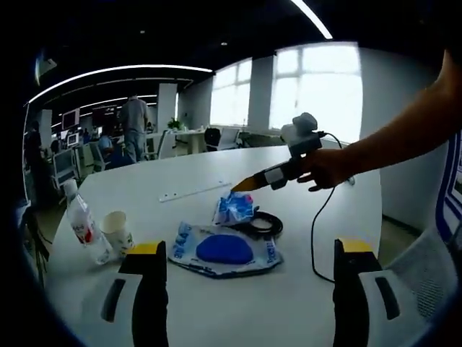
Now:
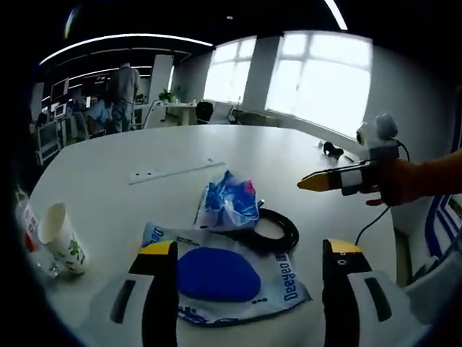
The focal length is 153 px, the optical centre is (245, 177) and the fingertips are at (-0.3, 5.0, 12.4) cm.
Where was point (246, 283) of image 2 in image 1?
[243, 253]
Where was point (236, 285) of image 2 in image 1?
[237, 253]
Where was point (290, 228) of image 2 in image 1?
[277, 222]
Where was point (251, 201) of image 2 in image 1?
[249, 206]
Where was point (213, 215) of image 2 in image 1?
[223, 215]
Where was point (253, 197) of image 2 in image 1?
[251, 204]
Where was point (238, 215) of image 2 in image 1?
[239, 214]
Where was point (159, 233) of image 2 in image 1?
[188, 228]
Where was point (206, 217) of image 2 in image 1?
[219, 217]
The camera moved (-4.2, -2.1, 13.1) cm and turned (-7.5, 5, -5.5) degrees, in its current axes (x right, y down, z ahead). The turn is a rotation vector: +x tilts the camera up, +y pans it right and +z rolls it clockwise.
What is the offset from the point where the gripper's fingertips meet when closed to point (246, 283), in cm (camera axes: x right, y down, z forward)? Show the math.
In image 1: (243, 253)
Lens distortion: too large to triangulate
Estimated depth ≈ 15.1 cm
Right of the camera ≈ 0.1 cm
Down from the camera ≈ 12.5 cm
Offset = (right, down, depth) − fingertips = (0.1, 12.5, 15.1) − (-0.3, 5.0, 12.4) = (0.4, 7.5, 2.7) cm
If I closed now, would that point be between the fingertips? no
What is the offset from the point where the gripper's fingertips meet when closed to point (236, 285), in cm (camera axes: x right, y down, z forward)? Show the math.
In image 1: (237, 253)
Lens distortion: too large to triangulate
Estimated depth ≈ 14.7 cm
Right of the camera ≈ -1.1 cm
Down from the camera ≈ 12.5 cm
Offset = (right, down, depth) − fingertips = (-1.1, 12.5, 14.7) − (-0.3, 5.0, 12.4) = (-0.8, 7.5, 2.3) cm
If I closed now, would that point be between the fingertips? no
